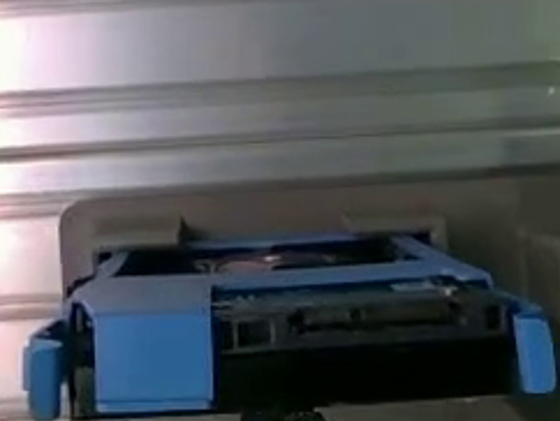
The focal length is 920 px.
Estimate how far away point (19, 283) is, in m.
0.36
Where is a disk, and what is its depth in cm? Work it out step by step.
Location: (288, 336)
Opposite edges: (28, 340), (538, 307)
Size in pixels = sqrt((538 - 28)^2 + (340 - 307)^2) = 511 px
Actual size ≈ 11.5 cm
Distance from the camera = focal length * actual size / size in pixels = 920 * 11.5 / 511 = 20.7 cm
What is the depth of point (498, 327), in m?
0.21
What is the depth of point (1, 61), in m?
0.36
